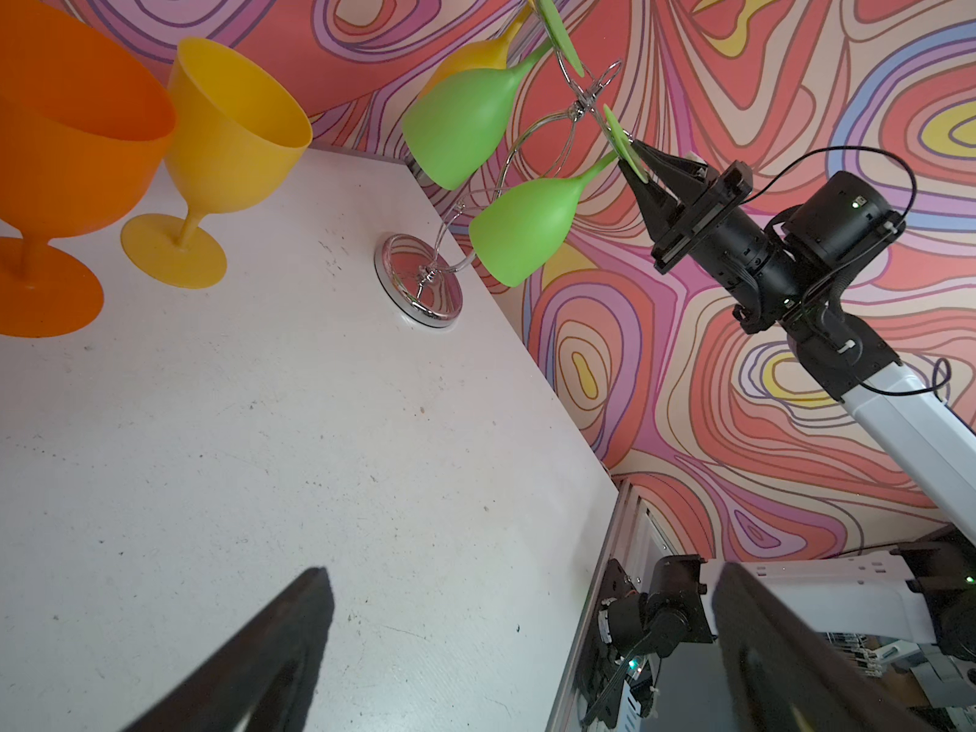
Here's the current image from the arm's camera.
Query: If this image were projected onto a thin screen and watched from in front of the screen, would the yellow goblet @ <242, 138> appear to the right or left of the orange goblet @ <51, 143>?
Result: right
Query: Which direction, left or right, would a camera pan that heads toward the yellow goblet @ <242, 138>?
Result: left
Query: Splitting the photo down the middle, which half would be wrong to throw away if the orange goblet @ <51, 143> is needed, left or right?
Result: left
